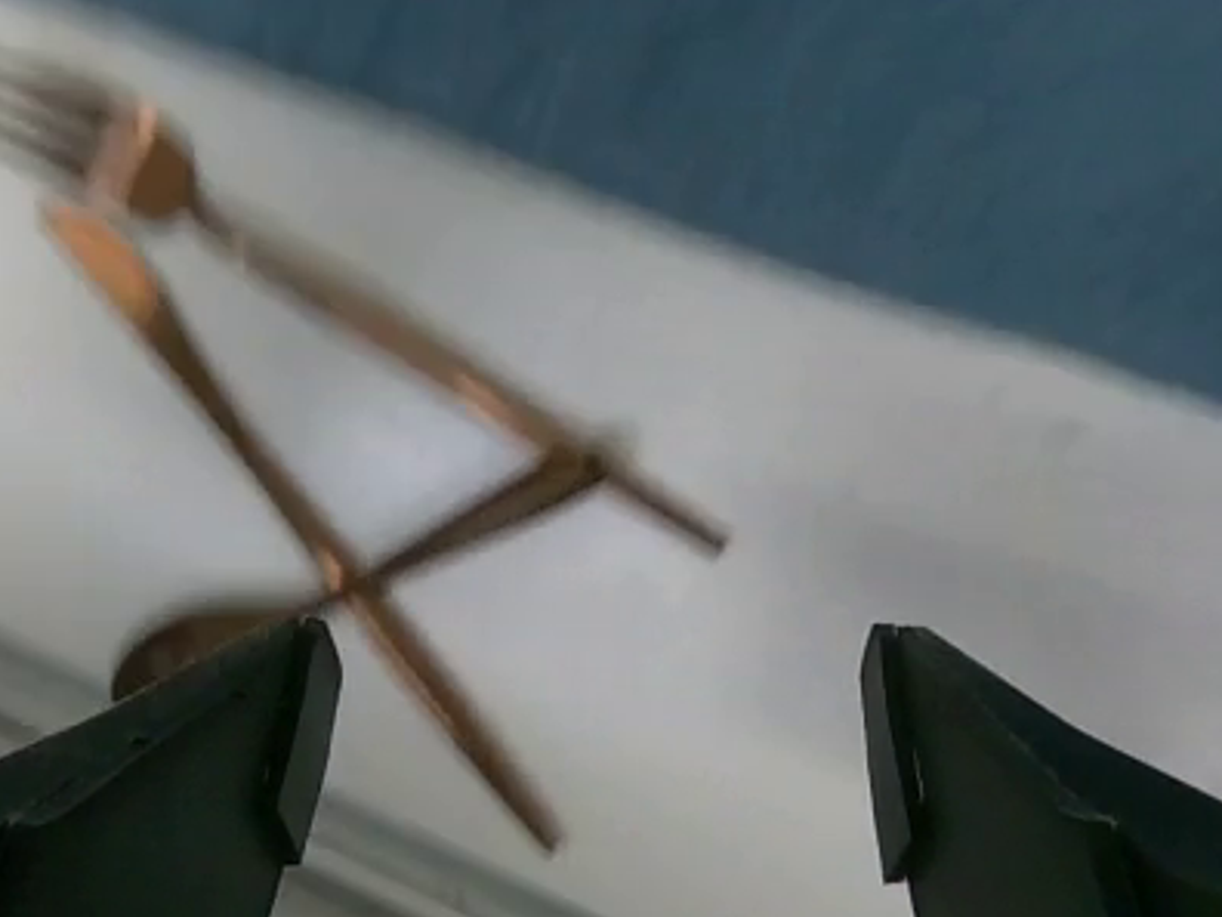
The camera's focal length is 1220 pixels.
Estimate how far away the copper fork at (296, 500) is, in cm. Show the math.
Actual size ≈ 20.9 cm
Edge pixels: (67, 208), (560, 837)
Apparent size = sqrt((560 - 67)^2 + (837 - 208)^2) = 799 px
Depth = focal length * actual size / apparent size = 1220 * 20.9 / 799 = 31.9 cm
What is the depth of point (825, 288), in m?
0.25
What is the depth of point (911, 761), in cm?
13.4
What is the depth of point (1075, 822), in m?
0.09
